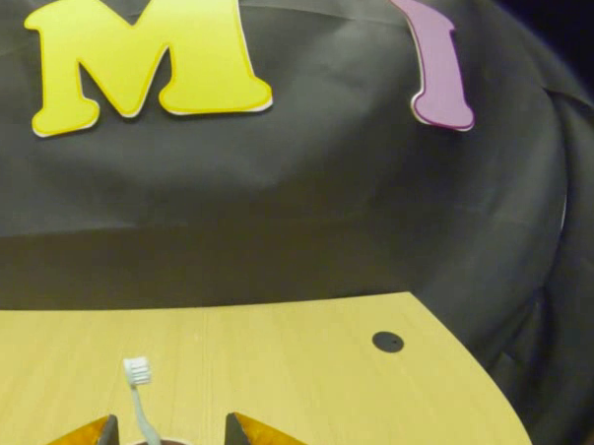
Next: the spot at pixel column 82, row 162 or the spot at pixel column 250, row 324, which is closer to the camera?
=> the spot at pixel column 82, row 162
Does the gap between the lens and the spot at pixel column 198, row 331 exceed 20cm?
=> yes
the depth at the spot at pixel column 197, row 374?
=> 34.0cm
